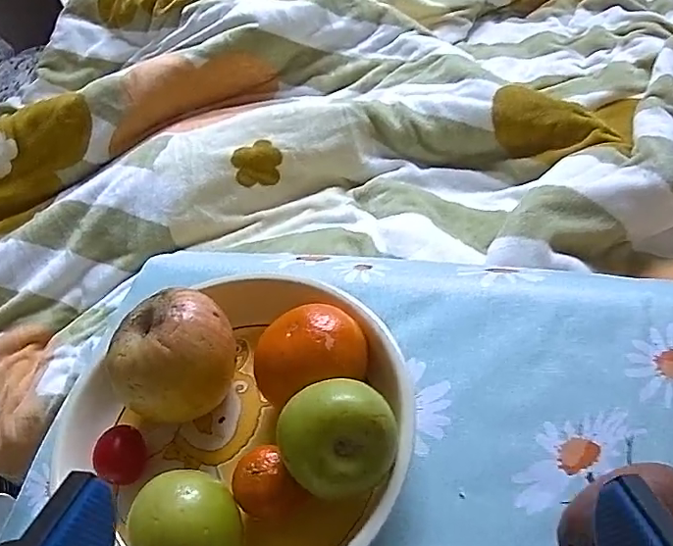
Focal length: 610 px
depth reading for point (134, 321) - 31.1 cm
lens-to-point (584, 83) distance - 75.7 cm
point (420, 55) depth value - 82.7 cm
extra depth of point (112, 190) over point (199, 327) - 46.5 cm
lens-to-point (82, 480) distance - 10.2 cm
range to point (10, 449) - 62.3 cm
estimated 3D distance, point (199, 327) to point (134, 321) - 4.3 cm
